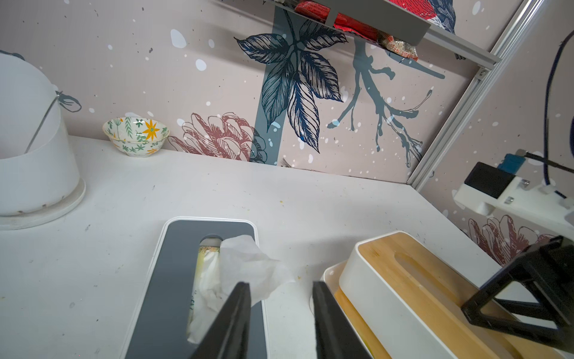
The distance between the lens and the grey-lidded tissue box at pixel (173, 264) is 22.5 cm.
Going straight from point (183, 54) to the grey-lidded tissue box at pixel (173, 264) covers 43.4 cm.
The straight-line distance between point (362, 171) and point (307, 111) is 31.9 cm.
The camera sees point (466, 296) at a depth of 20.9 cm.
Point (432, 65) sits 61.7 cm from the camera.
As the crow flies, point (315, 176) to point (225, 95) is 33.2 cm.
